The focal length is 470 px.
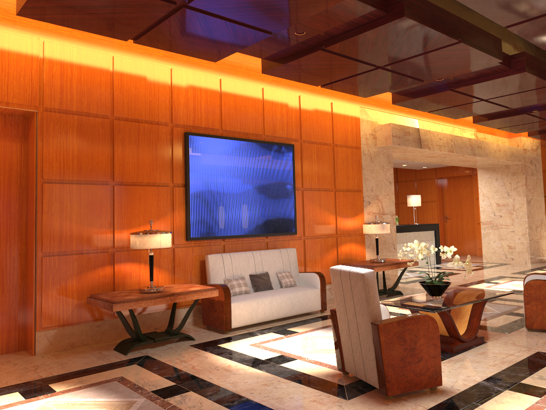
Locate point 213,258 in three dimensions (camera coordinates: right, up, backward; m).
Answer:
(-0.79, -0.95, -6.25)

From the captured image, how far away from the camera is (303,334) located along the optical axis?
18.4ft

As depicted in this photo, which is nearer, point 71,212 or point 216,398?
point 216,398

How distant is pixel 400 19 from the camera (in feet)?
15.1

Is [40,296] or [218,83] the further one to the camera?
[218,83]

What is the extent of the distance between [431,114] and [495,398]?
8.09 m

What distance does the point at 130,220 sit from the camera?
19.0 ft

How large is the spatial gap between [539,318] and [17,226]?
6.00 m

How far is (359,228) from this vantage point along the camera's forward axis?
8674 millimetres

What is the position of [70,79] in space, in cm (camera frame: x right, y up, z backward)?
(-233, 122, -545)

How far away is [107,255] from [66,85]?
2.03 meters

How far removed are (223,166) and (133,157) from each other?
133 cm

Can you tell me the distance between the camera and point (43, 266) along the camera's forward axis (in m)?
5.11

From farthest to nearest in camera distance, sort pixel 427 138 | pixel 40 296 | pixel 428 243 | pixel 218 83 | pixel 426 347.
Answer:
pixel 428 243 > pixel 427 138 > pixel 218 83 > pixel 40 296 > pixel 426 347

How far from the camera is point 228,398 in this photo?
12.0ft

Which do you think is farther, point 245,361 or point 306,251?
point 306,251

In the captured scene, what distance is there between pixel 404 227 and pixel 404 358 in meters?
9.11

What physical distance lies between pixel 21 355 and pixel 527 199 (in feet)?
41.5

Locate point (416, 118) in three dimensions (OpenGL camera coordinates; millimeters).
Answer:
(3107, 1459, -10253)

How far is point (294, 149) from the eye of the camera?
304 inches

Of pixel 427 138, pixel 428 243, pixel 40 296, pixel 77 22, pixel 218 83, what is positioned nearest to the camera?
pixel 77 22

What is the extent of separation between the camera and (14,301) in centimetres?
524

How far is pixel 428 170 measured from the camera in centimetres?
1667
